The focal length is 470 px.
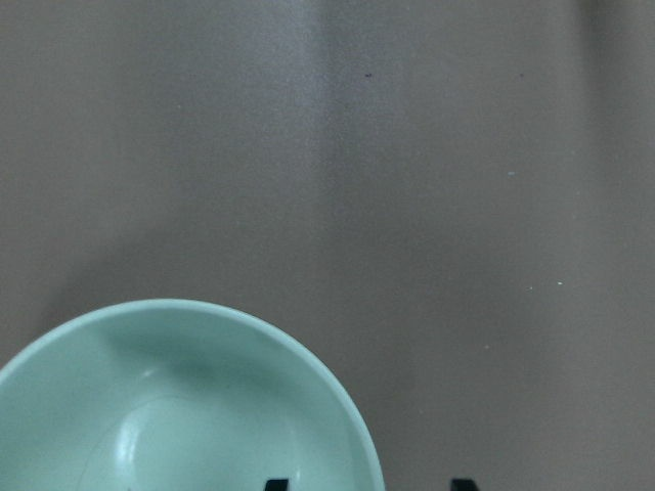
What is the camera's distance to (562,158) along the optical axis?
21.2 cm

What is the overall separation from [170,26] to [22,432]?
6.81 inches

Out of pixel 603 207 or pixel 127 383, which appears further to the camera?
pixel 603 207

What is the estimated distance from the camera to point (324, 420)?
6.40 inches

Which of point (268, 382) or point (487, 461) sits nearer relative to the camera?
point (268, 382)

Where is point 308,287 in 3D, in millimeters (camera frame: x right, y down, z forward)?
(-8, 19, 204)

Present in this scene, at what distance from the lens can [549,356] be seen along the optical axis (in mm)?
205

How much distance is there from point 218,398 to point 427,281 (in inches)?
3.95

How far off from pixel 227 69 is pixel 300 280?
3.93 inches

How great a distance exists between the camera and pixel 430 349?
0.203m

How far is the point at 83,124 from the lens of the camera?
0.207m

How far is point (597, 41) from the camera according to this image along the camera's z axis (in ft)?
0.710

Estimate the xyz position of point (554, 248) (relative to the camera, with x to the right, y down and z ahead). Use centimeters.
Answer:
(10.0, 0.2, 20.8)

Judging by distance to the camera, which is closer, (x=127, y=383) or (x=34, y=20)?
(x=127, y=383)

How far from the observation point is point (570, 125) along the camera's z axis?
0.213 m

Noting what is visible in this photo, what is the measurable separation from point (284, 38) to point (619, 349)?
202 mm

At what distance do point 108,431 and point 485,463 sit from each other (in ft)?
0.510

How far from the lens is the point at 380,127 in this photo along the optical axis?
0.211m

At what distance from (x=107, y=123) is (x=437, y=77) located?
0.485ft

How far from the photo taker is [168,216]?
8.06 inches

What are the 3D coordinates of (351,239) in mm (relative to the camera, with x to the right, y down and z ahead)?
(10, -2, 206)
